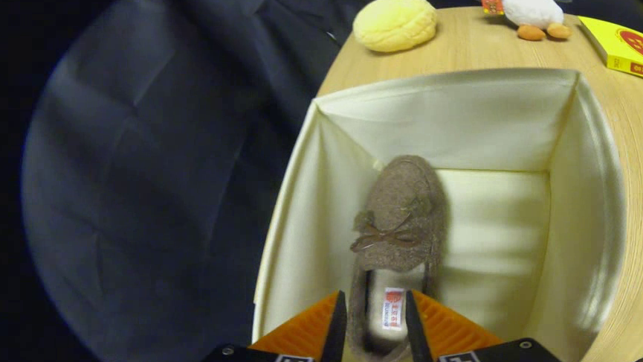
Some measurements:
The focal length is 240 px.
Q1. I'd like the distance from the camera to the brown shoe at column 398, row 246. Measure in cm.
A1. 20.0 centimeters.

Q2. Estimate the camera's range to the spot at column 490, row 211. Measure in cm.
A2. Around 20.5 centimeters.

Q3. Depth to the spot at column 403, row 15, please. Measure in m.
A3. About 0.303 meters.

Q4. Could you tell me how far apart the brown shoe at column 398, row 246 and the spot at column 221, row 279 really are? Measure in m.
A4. roughly 0.680 meters

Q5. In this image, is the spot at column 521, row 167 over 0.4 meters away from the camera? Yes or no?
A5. No

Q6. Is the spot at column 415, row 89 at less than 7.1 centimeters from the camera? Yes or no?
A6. No

